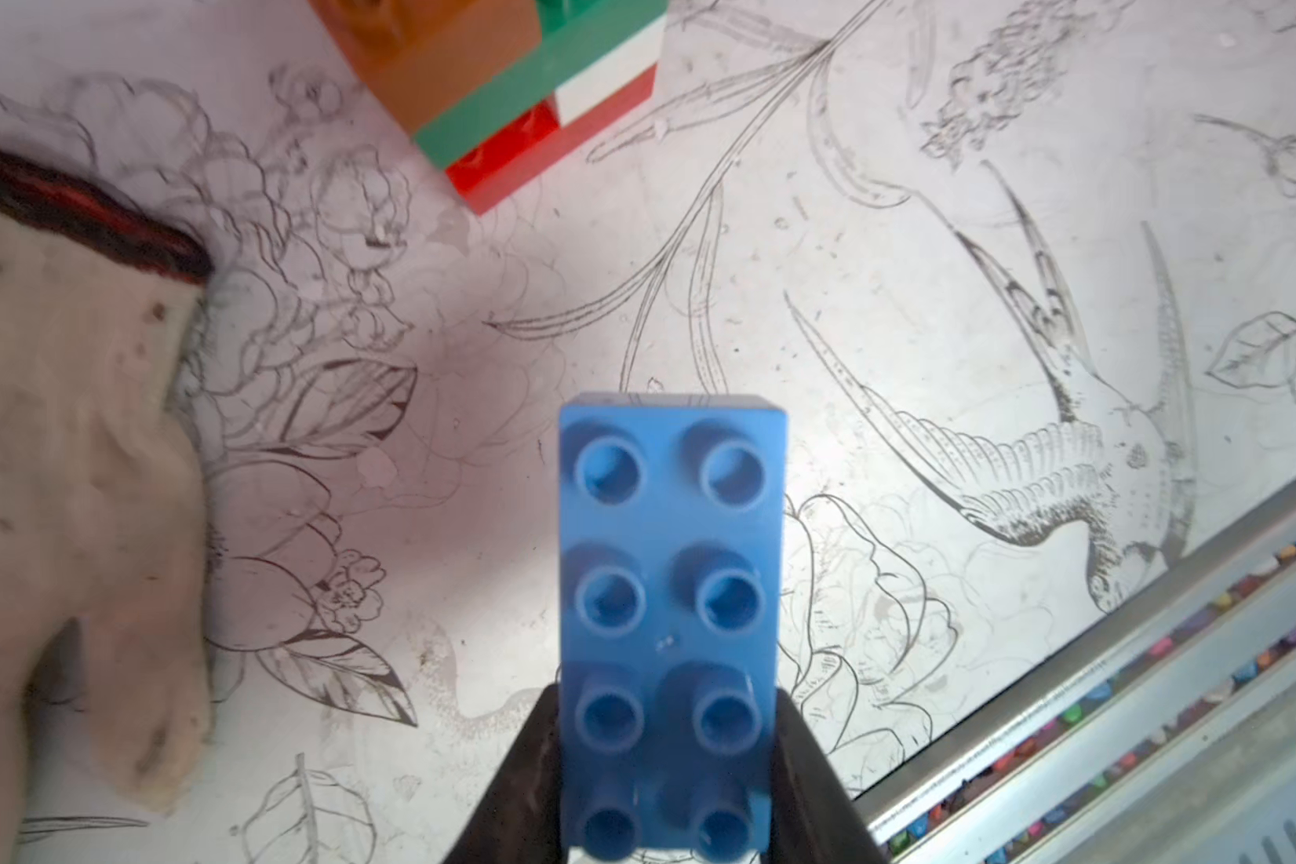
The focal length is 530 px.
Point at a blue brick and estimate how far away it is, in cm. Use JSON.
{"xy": [674, 464], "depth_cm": 7.5}
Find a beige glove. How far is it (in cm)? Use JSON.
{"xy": [73, 501], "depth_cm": 14.8}
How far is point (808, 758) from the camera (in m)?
0.07
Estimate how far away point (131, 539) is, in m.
0.15
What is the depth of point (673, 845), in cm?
7.9
